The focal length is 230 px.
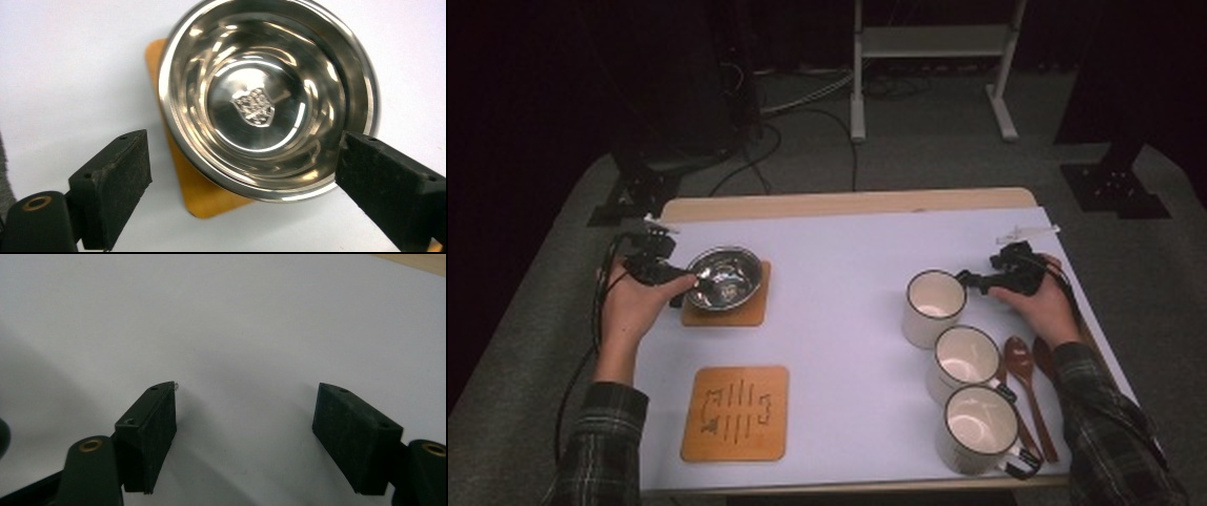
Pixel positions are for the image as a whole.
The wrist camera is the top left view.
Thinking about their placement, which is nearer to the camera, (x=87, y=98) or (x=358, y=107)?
(x=358, y=107)

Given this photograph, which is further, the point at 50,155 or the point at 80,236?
the point at 50,155

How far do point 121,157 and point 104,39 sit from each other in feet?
0.484

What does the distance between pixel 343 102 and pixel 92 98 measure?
18.1 centimetres

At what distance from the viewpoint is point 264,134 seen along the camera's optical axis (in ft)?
0.577

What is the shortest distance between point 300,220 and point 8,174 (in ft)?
0.673

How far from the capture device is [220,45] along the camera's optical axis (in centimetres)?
16.7

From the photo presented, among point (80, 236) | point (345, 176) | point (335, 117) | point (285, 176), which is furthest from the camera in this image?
point (335, 117)

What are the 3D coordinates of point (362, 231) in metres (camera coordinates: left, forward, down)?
(-0.107, 0.175, 0.081)

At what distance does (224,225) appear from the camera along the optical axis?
0.531ft

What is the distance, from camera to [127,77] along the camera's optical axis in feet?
0.578

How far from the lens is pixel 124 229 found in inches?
6.01

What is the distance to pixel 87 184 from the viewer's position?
60 millimetres

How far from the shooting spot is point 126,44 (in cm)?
18.2

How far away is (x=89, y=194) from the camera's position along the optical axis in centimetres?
6.1

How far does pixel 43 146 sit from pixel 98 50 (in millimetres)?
82

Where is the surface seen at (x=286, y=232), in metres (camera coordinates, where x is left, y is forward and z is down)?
(-0.047, 0.167, 0.078)
